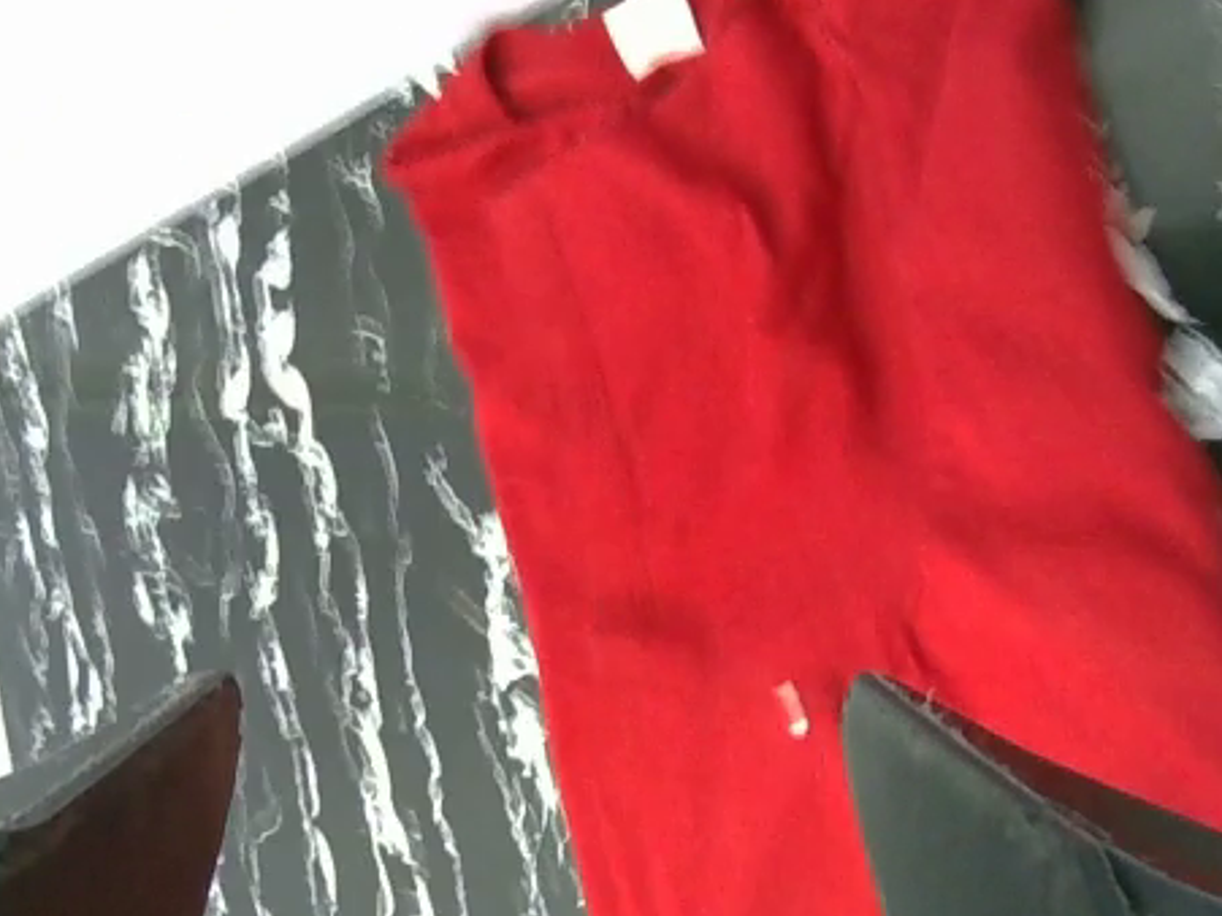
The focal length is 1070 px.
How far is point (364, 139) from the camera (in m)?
0.450
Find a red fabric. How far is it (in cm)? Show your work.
Pixel: (806, 345)
Edges: (533, 623), (1201, 458)
Span in pixels = √((1201 - 533)² + (623 - 458)²) = 688 px
True span ≈ 23.1 cm
Distance = focal length · true span / span in pixels = 1070 · 23.1 / 688 = 35.9 cm
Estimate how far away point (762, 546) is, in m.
0.345
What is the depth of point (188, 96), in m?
0.423
